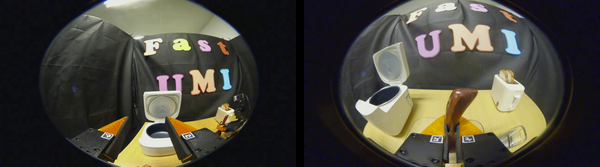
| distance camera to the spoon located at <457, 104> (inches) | 3.2 |
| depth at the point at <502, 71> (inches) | 14.4 |
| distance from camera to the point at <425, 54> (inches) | 24.3 |
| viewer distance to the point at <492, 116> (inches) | 12.2 |
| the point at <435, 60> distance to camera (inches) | 25.1 |
